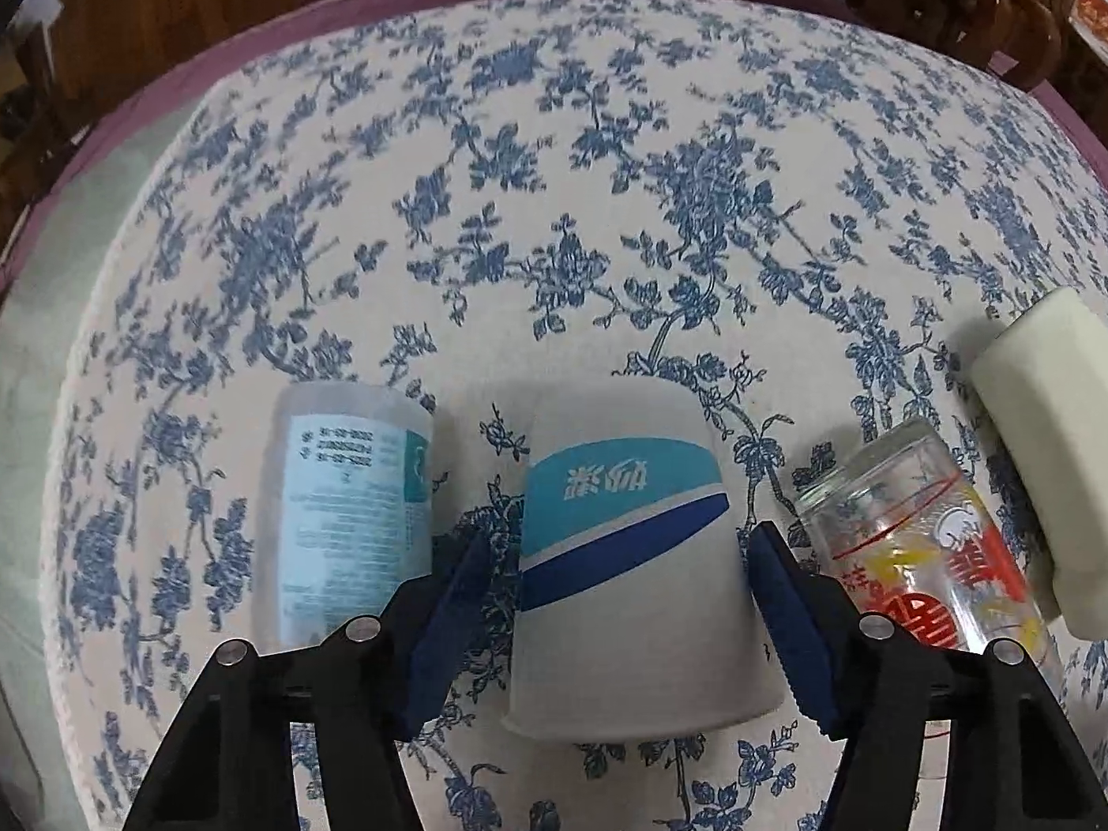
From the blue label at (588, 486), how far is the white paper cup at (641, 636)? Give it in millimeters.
34 mm.
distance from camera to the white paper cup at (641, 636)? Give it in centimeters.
8.6 cm.
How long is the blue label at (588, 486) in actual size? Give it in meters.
0.042 m.
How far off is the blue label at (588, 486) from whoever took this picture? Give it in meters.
0.103 m.
